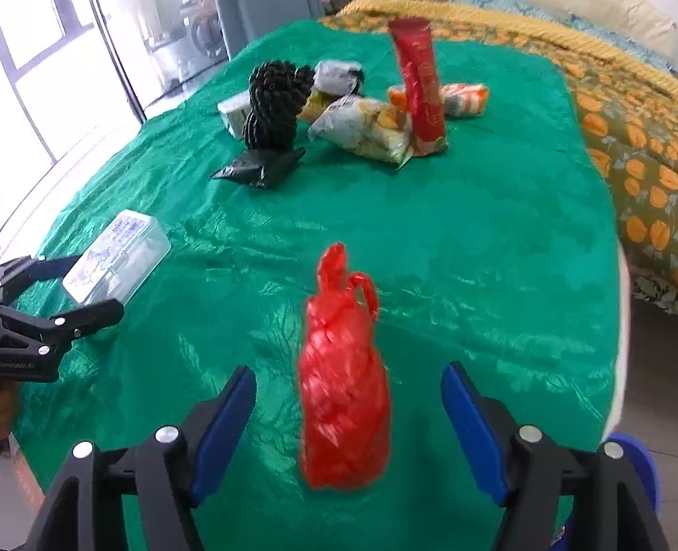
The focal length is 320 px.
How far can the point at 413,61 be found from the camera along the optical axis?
0.200 m

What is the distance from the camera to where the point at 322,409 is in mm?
102

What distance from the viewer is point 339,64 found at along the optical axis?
25.2 centimetres

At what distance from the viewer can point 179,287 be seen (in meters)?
0.199

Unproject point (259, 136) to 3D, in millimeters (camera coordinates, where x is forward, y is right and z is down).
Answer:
(251, -70, -122)

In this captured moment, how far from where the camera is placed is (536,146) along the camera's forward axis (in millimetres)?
256

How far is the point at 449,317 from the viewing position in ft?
0.529

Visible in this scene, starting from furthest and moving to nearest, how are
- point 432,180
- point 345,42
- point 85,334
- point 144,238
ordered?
point 345,42
point 432,180
point 144,238
point 85,334

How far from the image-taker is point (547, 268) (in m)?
0.169

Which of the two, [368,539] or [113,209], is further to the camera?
[113,209]

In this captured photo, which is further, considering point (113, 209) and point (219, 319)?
point (113, 209)

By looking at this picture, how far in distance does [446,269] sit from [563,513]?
154 millimetres

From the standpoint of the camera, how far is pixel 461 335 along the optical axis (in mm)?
153

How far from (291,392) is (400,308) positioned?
0.239 feet

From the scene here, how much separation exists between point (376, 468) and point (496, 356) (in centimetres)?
8.3

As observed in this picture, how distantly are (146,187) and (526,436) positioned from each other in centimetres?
38.4

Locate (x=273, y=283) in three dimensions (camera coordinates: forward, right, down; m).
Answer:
(0.189, -0.040, 0.004)

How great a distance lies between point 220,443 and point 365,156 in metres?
0.243

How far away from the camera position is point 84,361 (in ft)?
0.570

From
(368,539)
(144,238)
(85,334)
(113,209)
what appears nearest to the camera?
(368,539)

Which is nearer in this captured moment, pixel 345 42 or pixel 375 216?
pixel 375 216

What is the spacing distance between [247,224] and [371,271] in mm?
103

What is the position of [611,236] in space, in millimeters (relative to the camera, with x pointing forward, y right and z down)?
(170, 205, -33)
